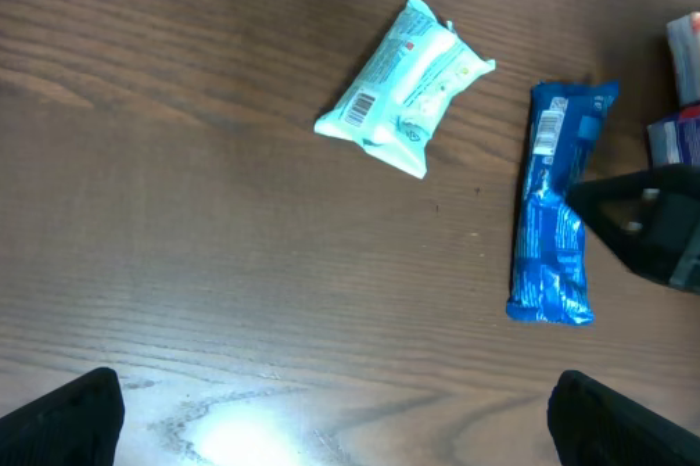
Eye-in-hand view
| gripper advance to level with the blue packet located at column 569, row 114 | 277mm. |
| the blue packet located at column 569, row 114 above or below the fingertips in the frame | Above. |
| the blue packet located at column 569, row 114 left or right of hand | Right. |
